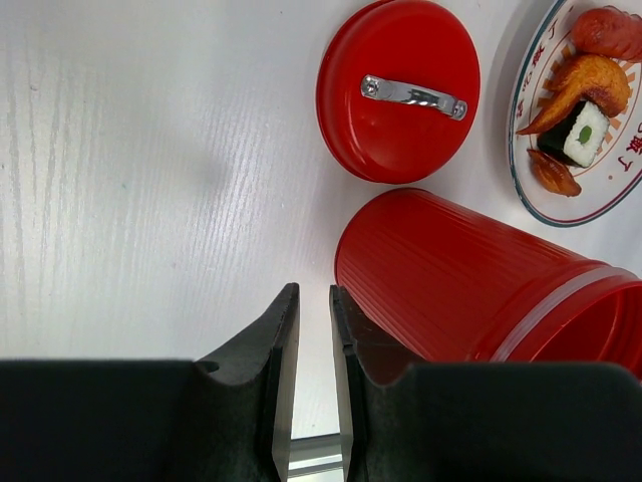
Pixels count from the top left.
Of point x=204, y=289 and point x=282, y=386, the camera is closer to point x=282, y=386.
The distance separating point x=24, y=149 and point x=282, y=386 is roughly 0.189 m.
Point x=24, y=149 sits 0.185 m from the camera.
